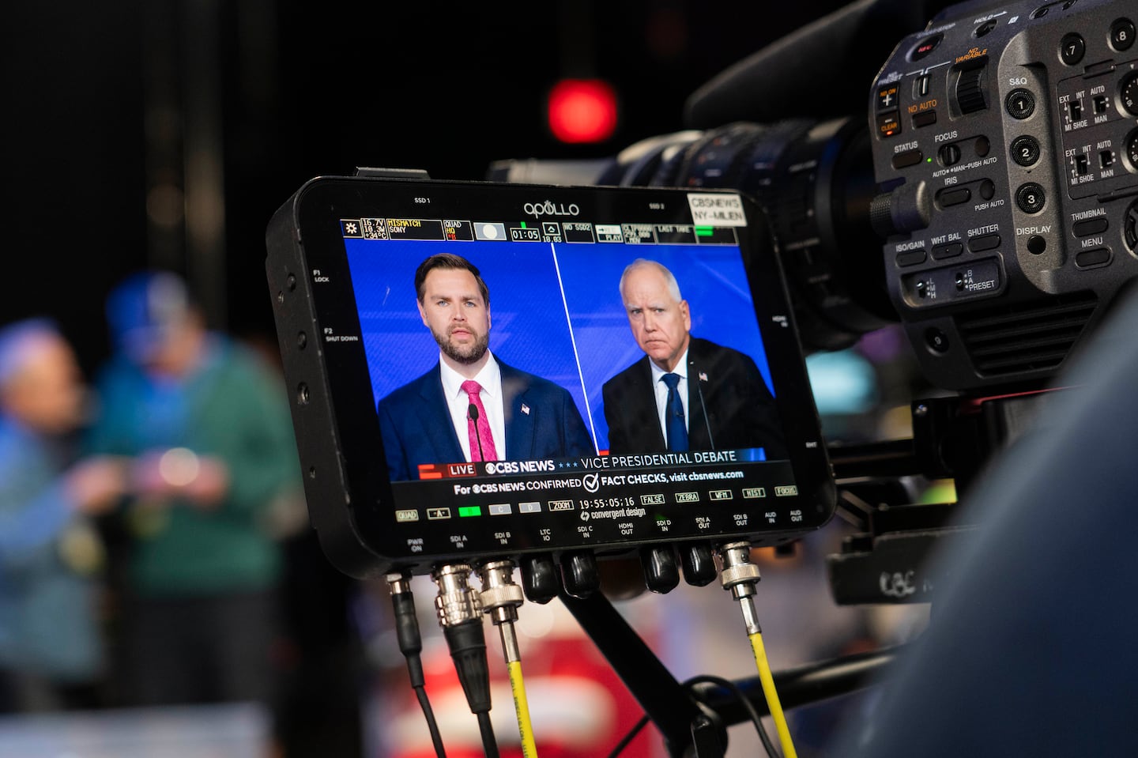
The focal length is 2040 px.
Query: Which of the camera lens near (796,212) and the monitor screen near (542,369) is at the greater distance from the camera?
Result: The camera lens
Query: What's the physical length of the monitor screen near (542,369)?
Result: About 7.7 in
Query: Width of the bnc connector near (741,579) please.
Result: About 0.5 in
Query: How long is the bnc connector near (741,579), as best you can tell?
Result: About 1.3 in
